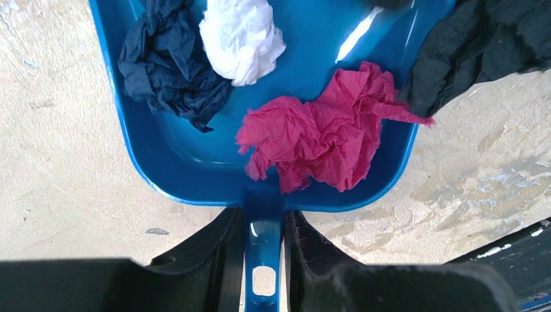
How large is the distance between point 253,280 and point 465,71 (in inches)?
5.11

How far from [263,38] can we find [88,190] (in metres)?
0.136

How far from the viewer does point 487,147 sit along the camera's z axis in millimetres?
131

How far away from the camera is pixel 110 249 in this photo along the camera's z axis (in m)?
0.187

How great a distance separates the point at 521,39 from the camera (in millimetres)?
85

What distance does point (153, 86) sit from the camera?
10.5cm

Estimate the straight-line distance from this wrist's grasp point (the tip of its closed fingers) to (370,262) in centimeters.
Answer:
8.4

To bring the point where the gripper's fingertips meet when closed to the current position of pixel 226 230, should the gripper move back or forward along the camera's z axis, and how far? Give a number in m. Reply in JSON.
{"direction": "back", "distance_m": 0.050}

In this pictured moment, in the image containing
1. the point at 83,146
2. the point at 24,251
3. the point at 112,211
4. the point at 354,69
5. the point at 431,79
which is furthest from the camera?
the point at 24,251

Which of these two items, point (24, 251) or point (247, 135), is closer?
point (247, 135)

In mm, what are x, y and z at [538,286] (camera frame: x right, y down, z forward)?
(163, 80, 174)

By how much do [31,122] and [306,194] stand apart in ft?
0.462

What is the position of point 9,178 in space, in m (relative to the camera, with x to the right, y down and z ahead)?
(-0.155, 0.011, 0.158)

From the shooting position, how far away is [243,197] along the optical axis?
0.131m

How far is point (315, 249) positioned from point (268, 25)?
0.078 metres

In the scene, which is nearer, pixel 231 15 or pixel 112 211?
pixel 231 15

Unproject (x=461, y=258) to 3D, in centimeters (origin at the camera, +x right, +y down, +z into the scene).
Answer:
(11.3, 6.2, 17.1)

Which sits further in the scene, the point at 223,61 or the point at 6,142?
the point at 6,142

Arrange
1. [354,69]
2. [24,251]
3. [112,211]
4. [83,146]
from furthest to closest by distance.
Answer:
1. [24,251]
2. [112,211]
3. [83,146]
4. [354,69]

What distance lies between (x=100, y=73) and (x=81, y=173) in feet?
0.209

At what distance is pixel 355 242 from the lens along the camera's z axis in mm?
170

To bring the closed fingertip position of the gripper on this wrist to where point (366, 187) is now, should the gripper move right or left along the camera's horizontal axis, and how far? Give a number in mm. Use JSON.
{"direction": "right", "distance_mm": 46}

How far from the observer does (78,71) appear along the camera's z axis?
4.84 inches

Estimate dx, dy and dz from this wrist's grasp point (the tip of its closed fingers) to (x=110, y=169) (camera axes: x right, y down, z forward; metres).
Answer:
(-0.084, -0.018, 0.002)

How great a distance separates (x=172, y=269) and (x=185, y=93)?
7.3cm

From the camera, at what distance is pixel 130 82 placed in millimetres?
105

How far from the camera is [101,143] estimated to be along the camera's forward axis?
0.467 ft
